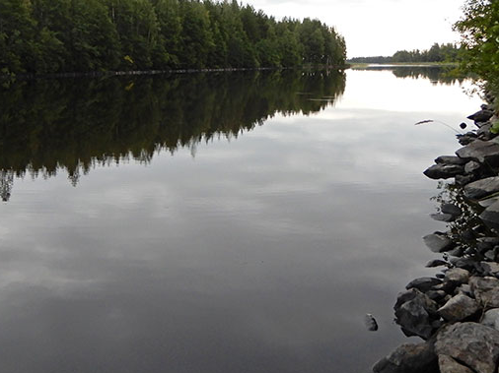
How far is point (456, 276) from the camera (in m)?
7.75
